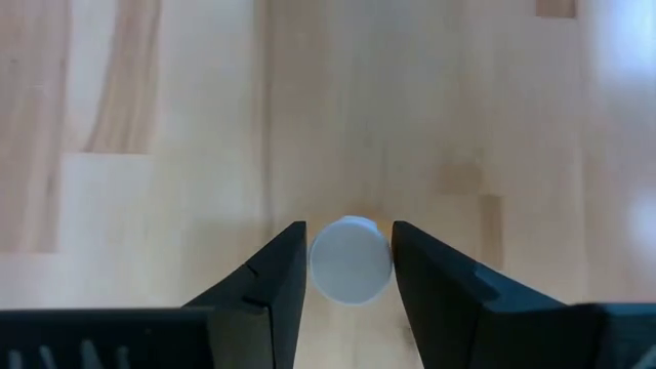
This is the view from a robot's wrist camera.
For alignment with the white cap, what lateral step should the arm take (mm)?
3 left
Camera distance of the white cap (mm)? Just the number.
100
